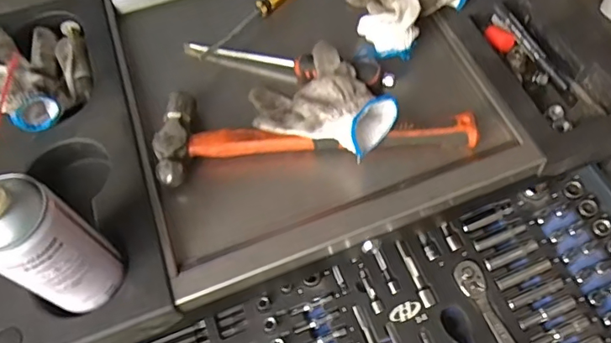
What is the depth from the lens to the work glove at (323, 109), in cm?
52.6
